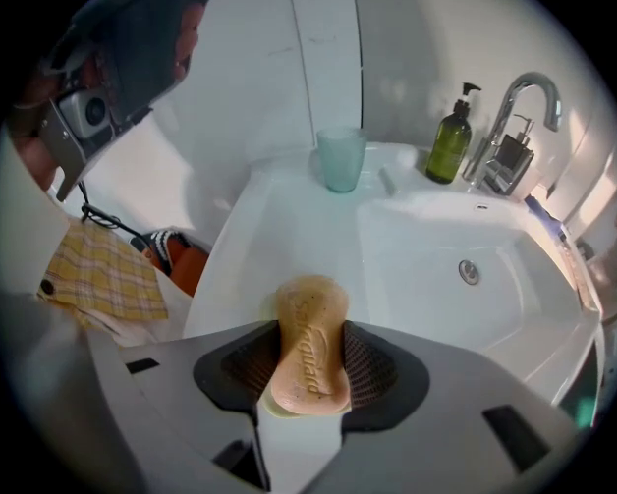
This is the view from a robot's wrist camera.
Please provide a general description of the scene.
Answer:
The photo shows a white washbasin with a curved chrome tap, a green pump bottle, a darker dispenser and a pale blue-green cup along its back edge. In the foreground, a bar of soap with raised lettering is positioned between the two gripper fingers. A yellow checked cloth and part of a hand beside a dark device are visible on the left.
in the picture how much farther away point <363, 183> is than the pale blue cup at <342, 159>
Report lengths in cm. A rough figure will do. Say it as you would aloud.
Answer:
Six centimetres.
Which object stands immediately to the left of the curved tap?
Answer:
The green pump bottle.
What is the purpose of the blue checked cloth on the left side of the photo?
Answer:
The checked cloth on the left is yellow rather than blue, and its purpose is not evident.
